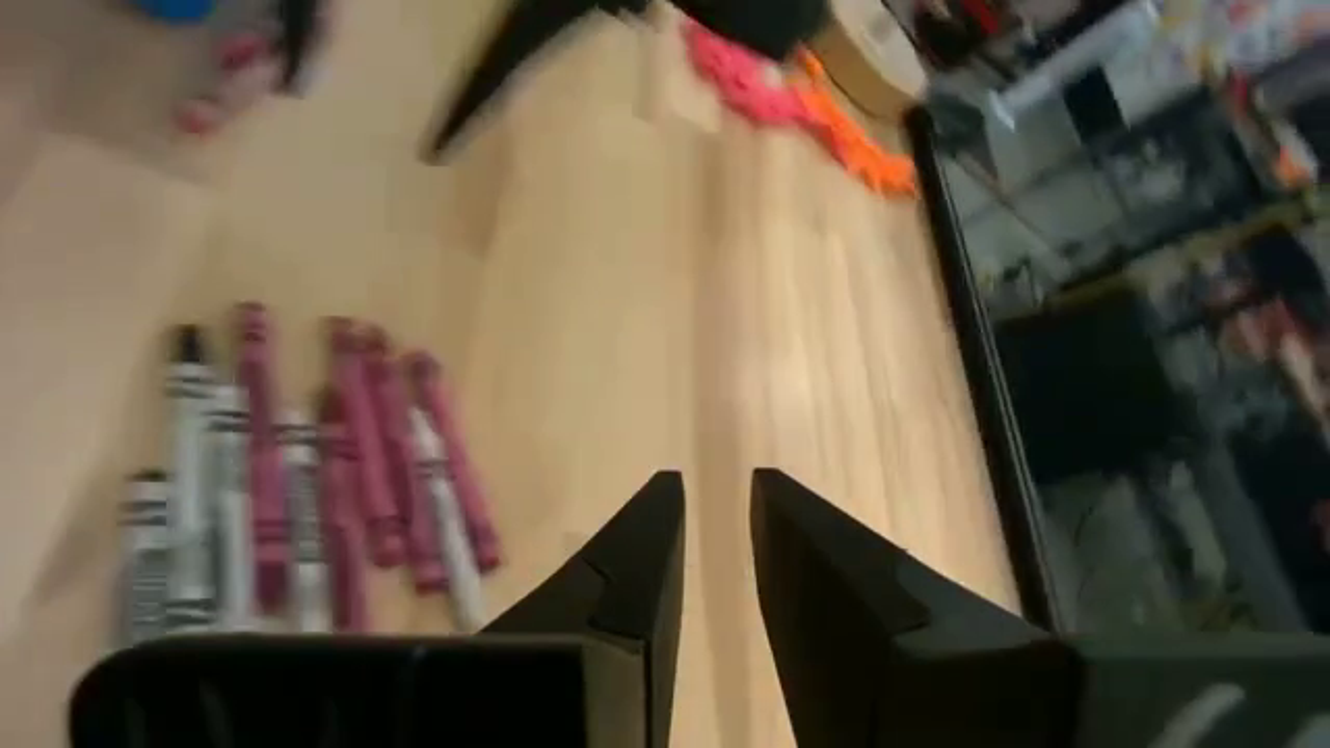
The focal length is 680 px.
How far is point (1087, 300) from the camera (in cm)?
214.4
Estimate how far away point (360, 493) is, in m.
0.20
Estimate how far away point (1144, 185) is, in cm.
326.1
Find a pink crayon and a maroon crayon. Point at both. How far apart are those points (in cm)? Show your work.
Pink crayon: at (431, 393), depth ≈ 23.2 cm
Maroon crayon: at (381, 516), depth ≈ 20.5 cm
Gap in the image plane ≈ 3.7 cm
Depth gap = 23.2 − 20.5 = 2.7 cm
Straight-line distance = √(gap in the image plane² + depth gap²) = √(3.7² + 2.7²) = 4.6 cm
